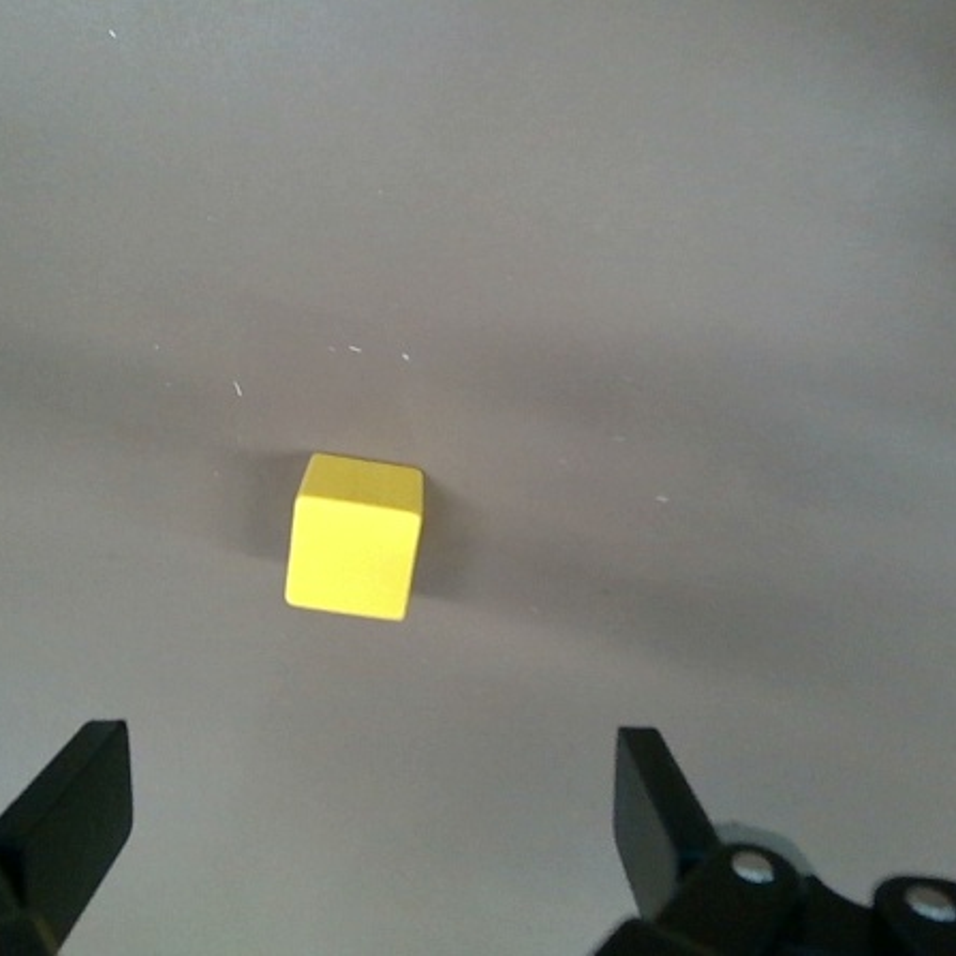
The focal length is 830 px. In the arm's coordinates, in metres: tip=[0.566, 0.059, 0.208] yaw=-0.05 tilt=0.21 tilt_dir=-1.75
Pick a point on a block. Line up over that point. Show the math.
Block: pixel (360, 507)
Where the gripper would land: (417, 429)
Offset right in the image ≈ -0.021 m
Offset up in the image ≈ -0.017 m
Image right, in the arm's axes = (cos(yaw), sin(yaw)) = (cos(-0.05), sin(-0.05)) = (0.999, -0.050)
Image up, in the arm's axes = (-sin(yaw), cos(yaw)) = (0.050, 0.999)
Move = offset right × image right + offset up × image up = -0.021 × (0.999, -0.050) + (-0.017) × (0.050, 0.999) = (-0.022, -0.016) m
Goal = tip + move = (0.566, 0.059) + (-0.022, -0.016) = (0.544, 0.043) m
Length of the move = √((-0.022)² + (-0.016)²) = 0.027 m
Already lined up (within 0.02 m)? 0.027 ≥ 0.02, so no
